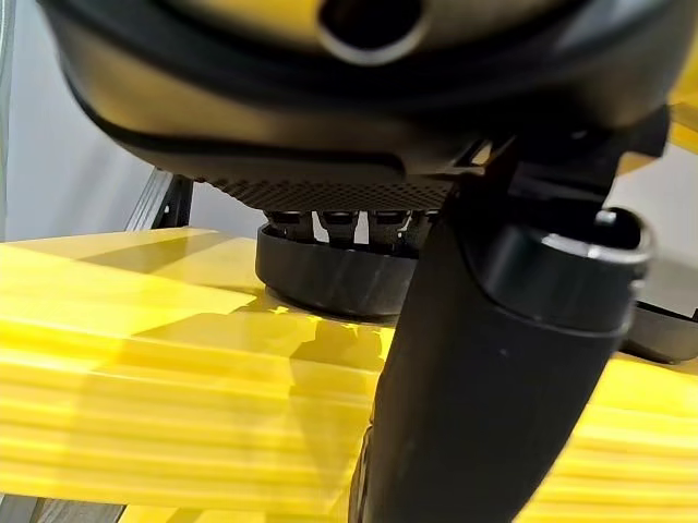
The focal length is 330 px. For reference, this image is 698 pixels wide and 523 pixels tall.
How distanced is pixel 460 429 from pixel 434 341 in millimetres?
16

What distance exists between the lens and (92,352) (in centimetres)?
11.2

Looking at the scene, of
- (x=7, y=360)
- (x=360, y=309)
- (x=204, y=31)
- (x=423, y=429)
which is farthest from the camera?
(x=360, y=309)

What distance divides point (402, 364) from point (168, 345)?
9.2 cm

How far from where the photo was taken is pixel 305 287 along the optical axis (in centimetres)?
18.4

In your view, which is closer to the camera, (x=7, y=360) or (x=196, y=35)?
(x=196, y=35)

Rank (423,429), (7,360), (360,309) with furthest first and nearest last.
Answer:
(360,309) → (7,360) → (423,429)

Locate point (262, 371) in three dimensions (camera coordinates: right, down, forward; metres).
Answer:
(-0.038, 0.035, 0.121)

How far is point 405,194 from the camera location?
8.2cm

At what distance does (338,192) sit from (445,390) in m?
0.06

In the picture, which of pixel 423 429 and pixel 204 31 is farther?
pixel 423 429

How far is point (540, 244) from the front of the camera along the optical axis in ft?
0.15

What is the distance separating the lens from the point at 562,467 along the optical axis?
161 mm

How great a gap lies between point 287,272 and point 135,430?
99 millimetres

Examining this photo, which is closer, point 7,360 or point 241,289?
point 7,360

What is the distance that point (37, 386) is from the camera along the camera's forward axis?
0.348ft

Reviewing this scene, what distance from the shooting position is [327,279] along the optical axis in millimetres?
180

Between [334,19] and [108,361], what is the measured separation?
0.418 ft

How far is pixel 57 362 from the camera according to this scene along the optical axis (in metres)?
0.11

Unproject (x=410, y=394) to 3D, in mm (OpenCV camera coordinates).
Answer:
(9, 23, 62)

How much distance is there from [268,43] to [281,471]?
0.14 meters

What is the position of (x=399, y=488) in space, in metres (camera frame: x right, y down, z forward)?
(0.007, 0.043, 0.067)

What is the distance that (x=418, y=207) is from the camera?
94 millimetres
